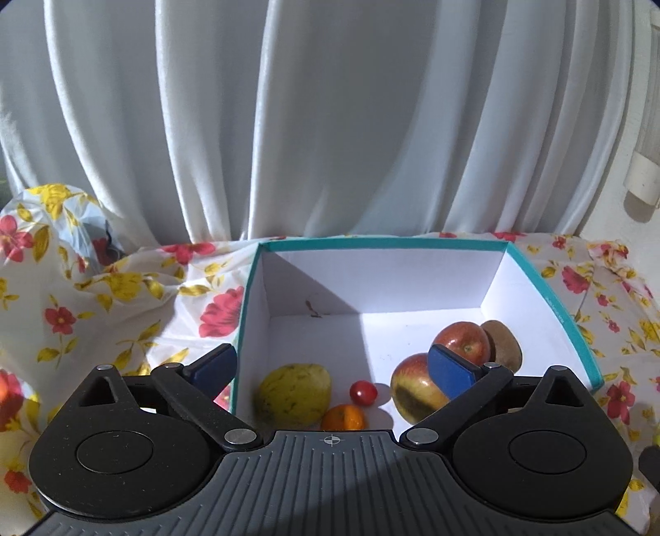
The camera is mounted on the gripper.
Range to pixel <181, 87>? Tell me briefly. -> Seen from the camera, pixel <181, 87> lies at a depth of 28.5 cm.
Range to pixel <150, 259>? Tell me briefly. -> Seen from the camera, pixel <150, 259> lies at a depth of 39.2 cm.
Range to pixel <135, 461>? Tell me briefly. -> Seen from the camera, pixel <135, 461> lies at a depth of 4.5 cm.
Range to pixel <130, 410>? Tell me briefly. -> Seen from the camera, pixel <130, 410> lies at a depth of 6.1 cm.
